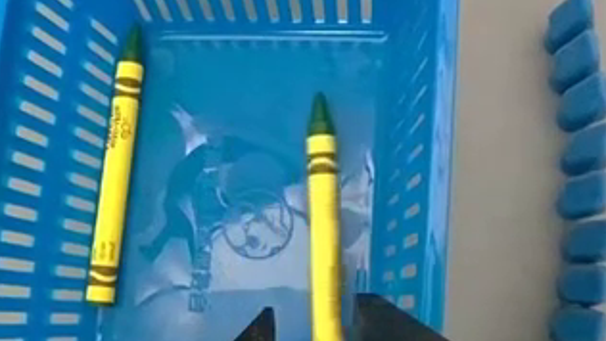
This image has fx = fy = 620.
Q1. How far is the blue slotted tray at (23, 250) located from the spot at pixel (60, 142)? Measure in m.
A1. It's about 0.033 m.

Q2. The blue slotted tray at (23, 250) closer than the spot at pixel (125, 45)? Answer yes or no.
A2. yes

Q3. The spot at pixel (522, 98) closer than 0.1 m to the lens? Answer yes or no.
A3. no

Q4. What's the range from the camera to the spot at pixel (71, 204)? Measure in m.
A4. It's about 0.179 m away.

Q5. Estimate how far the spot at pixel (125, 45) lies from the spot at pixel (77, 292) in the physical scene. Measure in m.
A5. I get 0.081 m.

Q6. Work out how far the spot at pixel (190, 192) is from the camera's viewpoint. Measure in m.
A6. Close to 0.195 m.

